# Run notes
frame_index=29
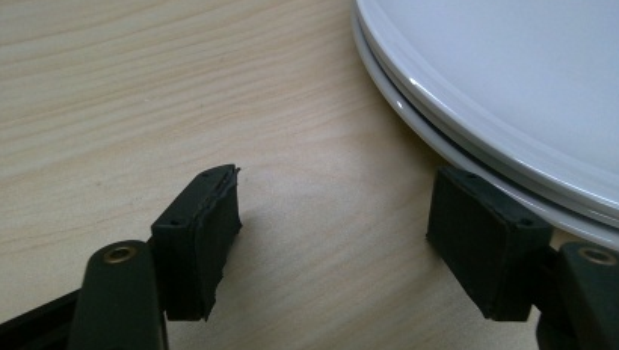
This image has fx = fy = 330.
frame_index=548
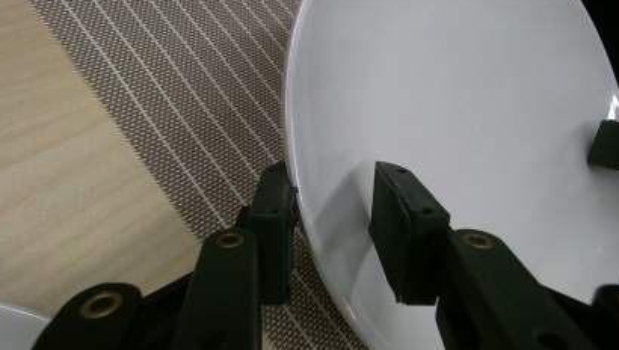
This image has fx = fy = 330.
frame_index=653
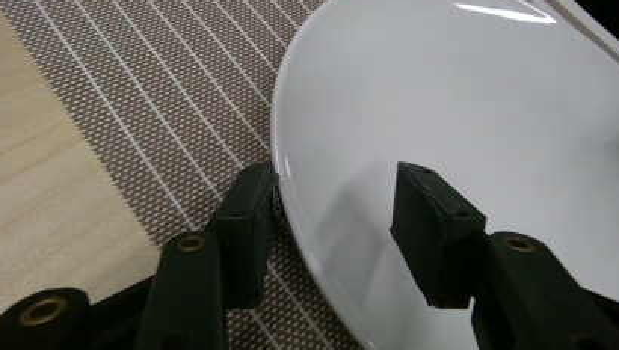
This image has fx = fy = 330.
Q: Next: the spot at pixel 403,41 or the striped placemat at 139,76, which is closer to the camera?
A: The striped placemat at 139,76.
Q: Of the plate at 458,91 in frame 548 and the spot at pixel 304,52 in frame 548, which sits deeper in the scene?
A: The plate at 458,91 in frame 548.
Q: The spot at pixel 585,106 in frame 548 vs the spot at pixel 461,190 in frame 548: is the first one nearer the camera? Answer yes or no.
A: No.
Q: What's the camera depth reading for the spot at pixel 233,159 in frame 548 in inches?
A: Approx. 6.1 inches.
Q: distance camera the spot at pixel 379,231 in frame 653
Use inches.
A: Approx. 4.1 inches.
